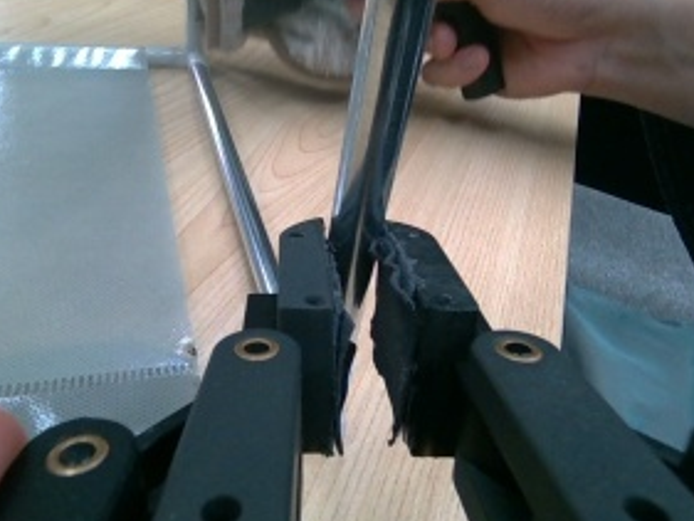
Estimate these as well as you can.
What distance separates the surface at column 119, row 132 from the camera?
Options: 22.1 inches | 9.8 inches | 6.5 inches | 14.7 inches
9.8 inches
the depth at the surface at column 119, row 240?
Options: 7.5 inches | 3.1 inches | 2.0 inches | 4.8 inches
7.5 inches
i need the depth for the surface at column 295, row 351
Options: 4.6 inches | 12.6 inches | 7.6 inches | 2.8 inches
2.8 inches
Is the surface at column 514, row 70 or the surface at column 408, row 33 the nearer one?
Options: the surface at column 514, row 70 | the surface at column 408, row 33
the surface at column 408, row 33
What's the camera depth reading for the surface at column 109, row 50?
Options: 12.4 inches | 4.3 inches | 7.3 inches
12.4 inches
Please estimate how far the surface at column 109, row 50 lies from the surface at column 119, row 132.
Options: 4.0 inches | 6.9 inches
4.0 inches
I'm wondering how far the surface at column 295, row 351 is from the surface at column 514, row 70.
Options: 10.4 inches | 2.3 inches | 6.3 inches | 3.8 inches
10.4 inches
